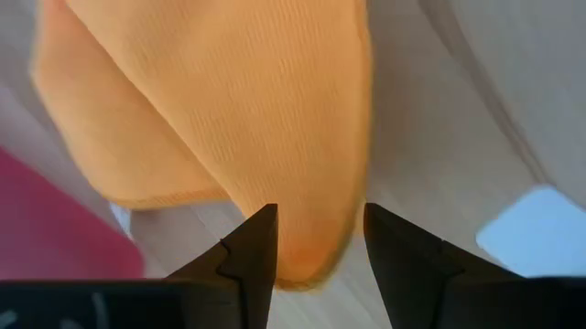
Q1. The orange towel seen at (206, 92) stays put; if you carried the white care tag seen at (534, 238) there, would you move it right or left across the image?
A1. left

Q2. Should the gripper move down or up in the image if it needs to back off from the orange towel seen at (206, 92)?
A2. down

Q3. To get the orange towel seen at (206, 92) onto the white care tag, is the required image direction down or up?
A3. down

